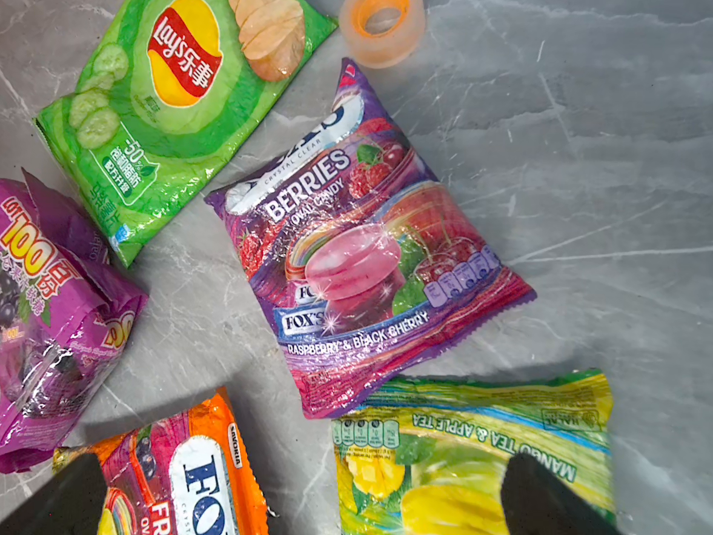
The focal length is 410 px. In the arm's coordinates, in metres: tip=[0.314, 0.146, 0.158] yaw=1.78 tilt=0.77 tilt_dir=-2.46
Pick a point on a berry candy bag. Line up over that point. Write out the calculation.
Berry candy bag: at (362, 260)
Going straight down, the gripper lands at: (402, 392)
Offset right in the image ≈ -0.014 m
Offset up in the image ≈ 0.065 m
Image right, in the arm's axes = (cos(yaw), sin(yaw)) = (cos(1.78), sin(1.78)) = (-0.208, 0.978)
Image up, in the arm's axes = (-sin(yaw), cos(yaw)) = (-0.978, -0.208)
Move = offset right × image right + offset up × image up = -0.014 × (-0.208, 0.978) + 0.065 × (-0.978, -0.208) = (-0.061, -0.027) m
New position = tip + move = (0.314, 0.146) + (-0.061, -0.027) = (0.253, 0.119) m
Length of the move = √((-0.061)² + (-0.027)²) = 0.067 m
Lined up to begin with (within 0.02 m)? 0.067 ≥ 0.02, so no
